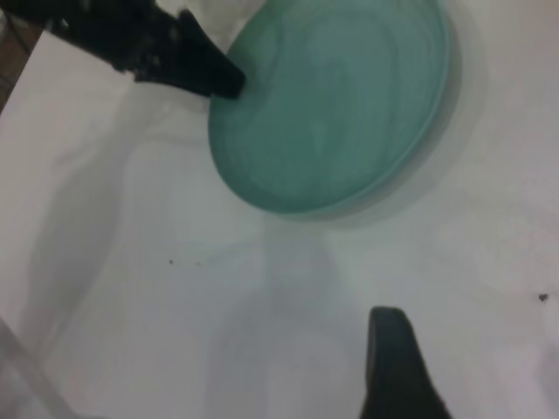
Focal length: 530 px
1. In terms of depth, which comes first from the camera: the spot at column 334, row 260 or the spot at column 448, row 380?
The spot at column 448, row 380
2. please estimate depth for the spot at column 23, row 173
61.2 cm
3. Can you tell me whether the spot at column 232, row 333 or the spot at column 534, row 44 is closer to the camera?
The spot at column 534, row 44
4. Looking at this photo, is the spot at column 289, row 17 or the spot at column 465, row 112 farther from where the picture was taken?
The spot at column 289, row 17
